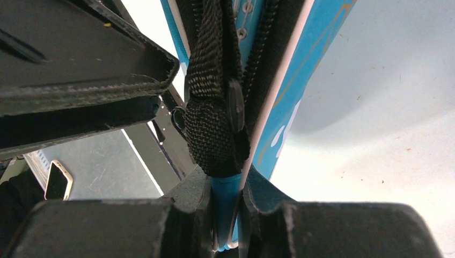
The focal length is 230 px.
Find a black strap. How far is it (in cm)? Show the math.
Pixel: (215, 130)
Edges: (189, 91), (240, 86)
Span in pixels = √((240 − 189)² + (91 − 86)²) = 51 px
Real span ≈ 1.6 cm
Depth = focal length × real span / span in pixels = 230 × 1.6 / 51 = 7.2 cm
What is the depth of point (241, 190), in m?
0.09
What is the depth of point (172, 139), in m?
0.40
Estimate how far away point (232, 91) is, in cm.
6.5
